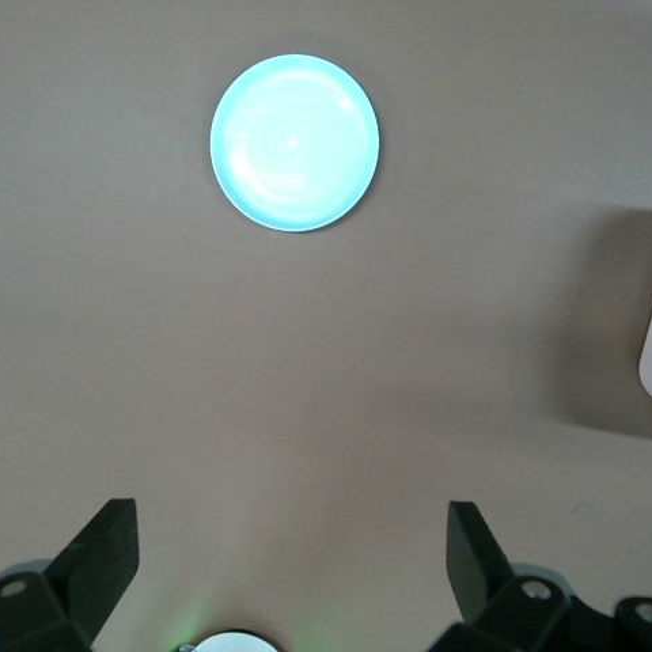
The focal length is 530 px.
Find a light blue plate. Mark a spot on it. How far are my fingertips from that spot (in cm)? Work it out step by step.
Where the fingertips would meet: pixel (291, 530), depth ~ 16.4 cm
Light blue plate: pixel (295, 146), depth ~ 58.2 cm
Ahead = object depth - fingertip depth = 58.2 - 16.4 = 41.8 cm
Right of the fingertips ~ -2.2 cm
Down from the fingertips ~ -26.8 cm
Distance = sqrt(ahead**2 + right**2 + down**2) = sqrt(41.8**2 + (-2.2)**2 + (-26.8)**2) = 49.7 cm
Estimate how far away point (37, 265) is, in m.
0.633
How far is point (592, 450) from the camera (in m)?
0.628
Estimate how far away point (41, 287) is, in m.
0.638
